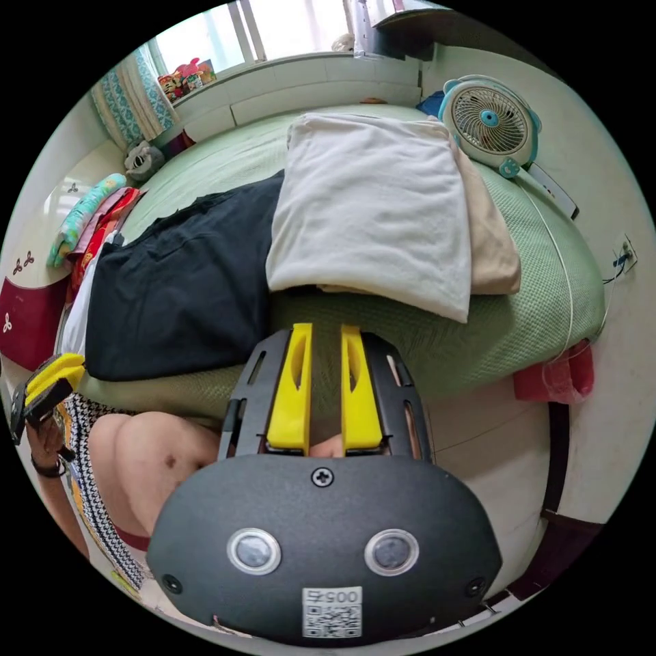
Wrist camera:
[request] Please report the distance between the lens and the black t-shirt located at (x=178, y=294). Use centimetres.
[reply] About 29.6 cm
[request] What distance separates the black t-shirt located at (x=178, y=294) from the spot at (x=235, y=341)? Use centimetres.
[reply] About 18.9 cm
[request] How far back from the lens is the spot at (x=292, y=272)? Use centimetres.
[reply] About 17.2 cm
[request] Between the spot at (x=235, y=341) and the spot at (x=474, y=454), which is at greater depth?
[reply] The spot at (x=474, y=454)
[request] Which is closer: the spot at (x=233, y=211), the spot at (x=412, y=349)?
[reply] The spot at (x=412, y=349)
